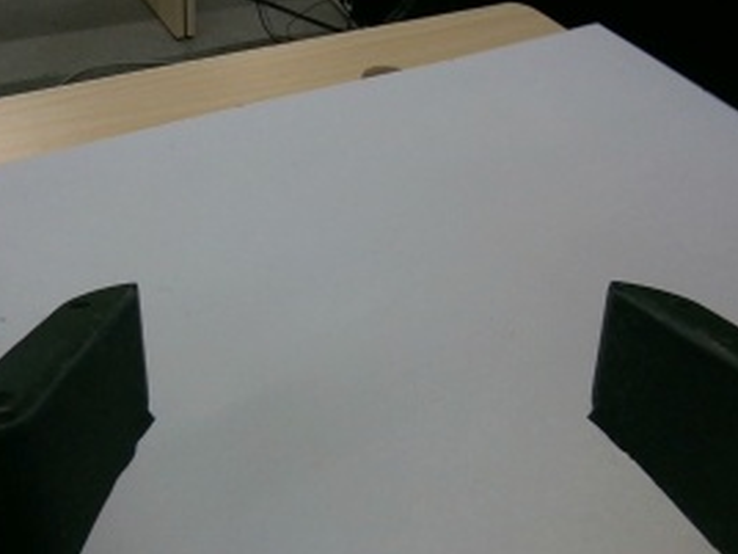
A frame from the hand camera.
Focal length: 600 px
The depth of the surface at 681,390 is 0.09 m.
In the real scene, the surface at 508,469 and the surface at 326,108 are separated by 0.29 m, point to point.
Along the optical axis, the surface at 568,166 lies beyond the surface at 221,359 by 0.16 m.
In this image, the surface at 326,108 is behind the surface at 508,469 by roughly 0.16 m.
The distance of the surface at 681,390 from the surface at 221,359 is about 0.24 m.
